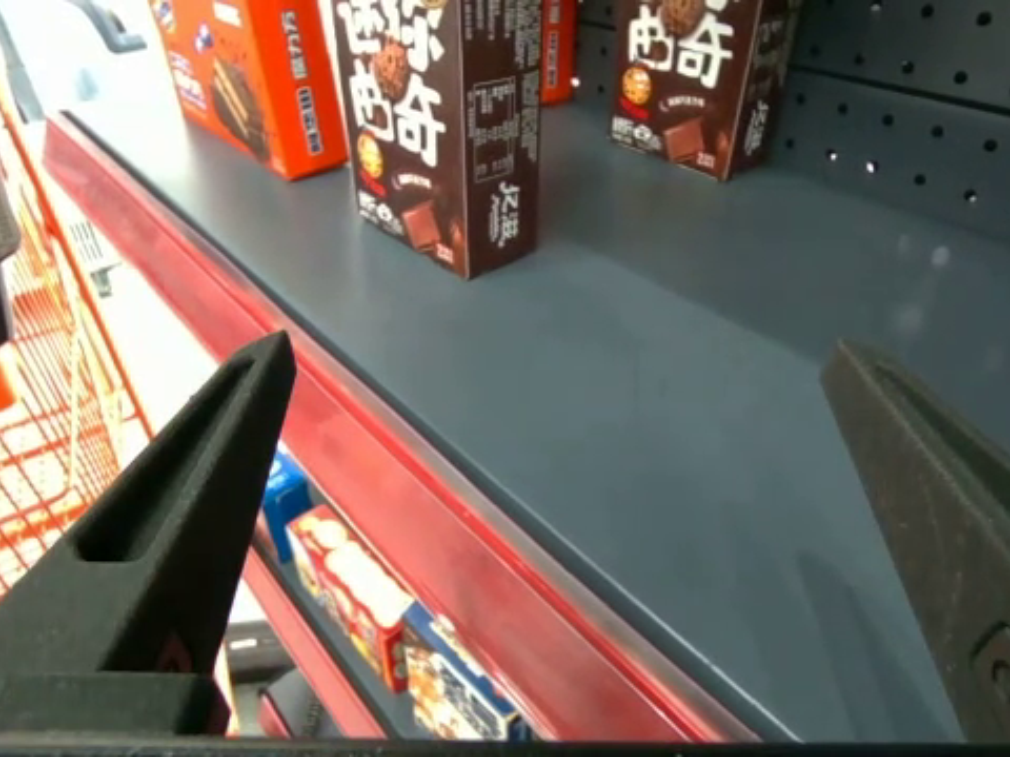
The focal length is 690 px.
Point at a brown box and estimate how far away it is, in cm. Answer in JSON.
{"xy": [701, 55], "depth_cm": 37.8}
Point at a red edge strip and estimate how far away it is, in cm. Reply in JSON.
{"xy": [598, 690], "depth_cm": 20.4}
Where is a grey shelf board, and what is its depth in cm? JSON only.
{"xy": [598, 371], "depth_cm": 27.3}
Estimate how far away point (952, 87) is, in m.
0.34
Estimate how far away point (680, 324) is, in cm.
29.7
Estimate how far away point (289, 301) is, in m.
0.31
